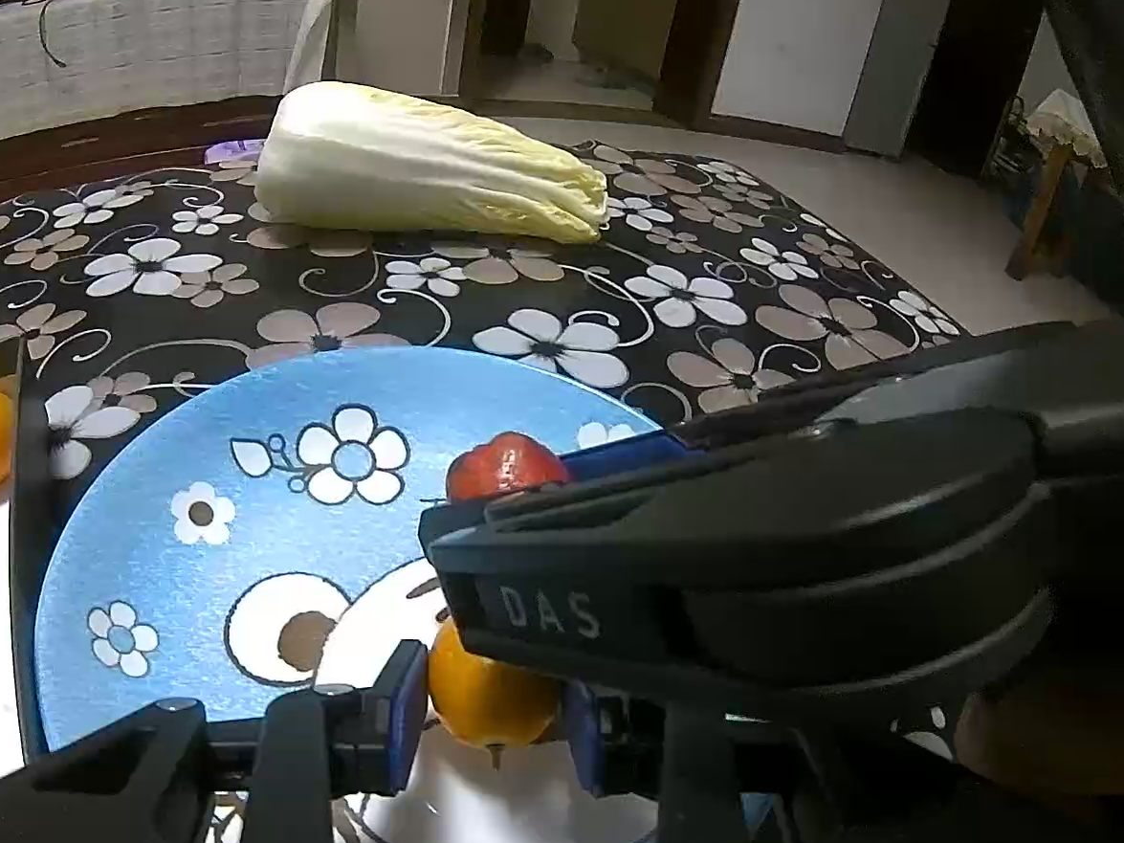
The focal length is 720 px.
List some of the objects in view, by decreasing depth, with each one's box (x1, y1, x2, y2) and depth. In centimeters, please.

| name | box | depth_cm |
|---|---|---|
| wooden stool | [1005, 143, 1074, 280] | 200.0 |
| blue plate | [35, 348, 655, 750] | 22.0 |
| red cherry tomato | [446, 432, 570, 500] | 17.6 |

